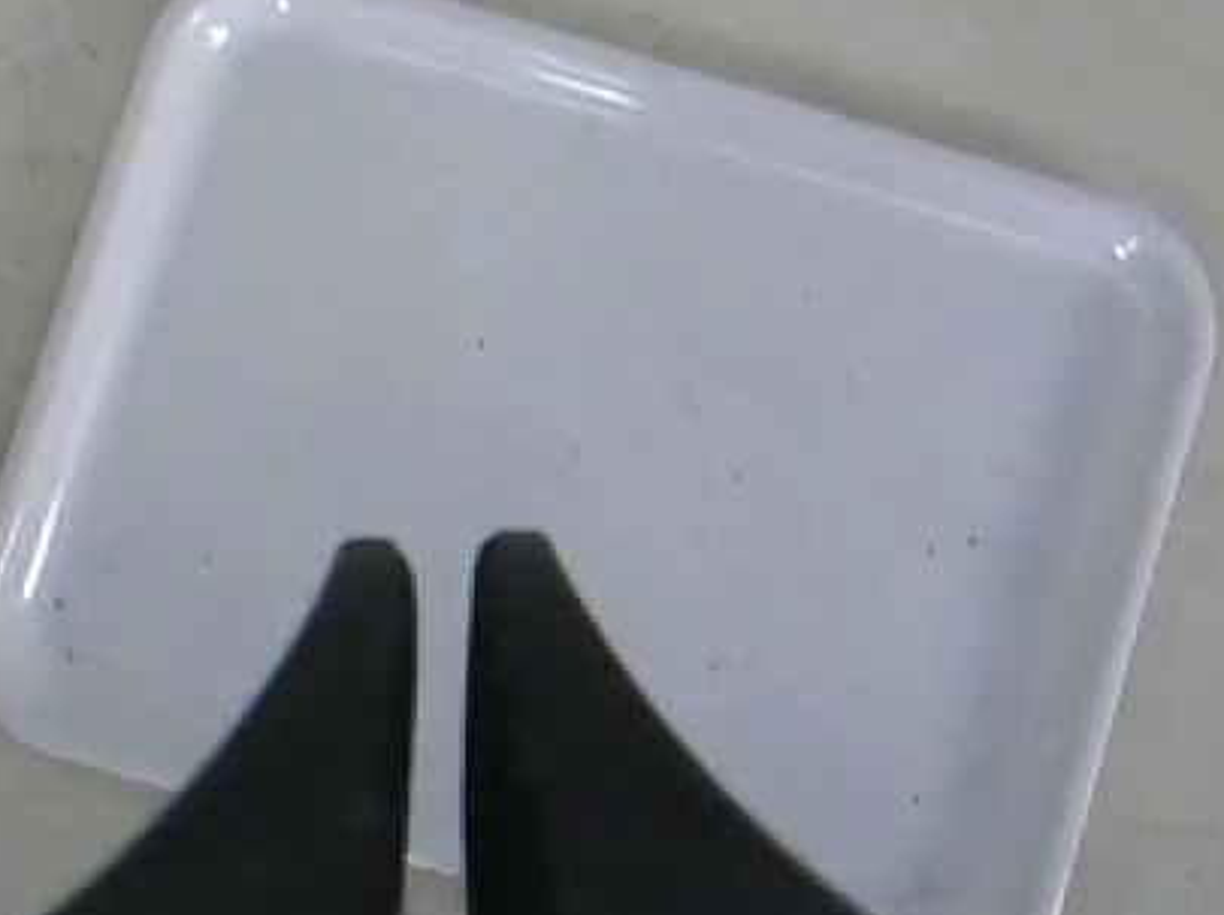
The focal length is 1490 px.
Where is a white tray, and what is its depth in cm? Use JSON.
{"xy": [838, 391], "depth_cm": 36.0}
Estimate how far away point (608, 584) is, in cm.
35.6
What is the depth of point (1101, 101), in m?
0.366
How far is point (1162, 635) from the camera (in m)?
0.353
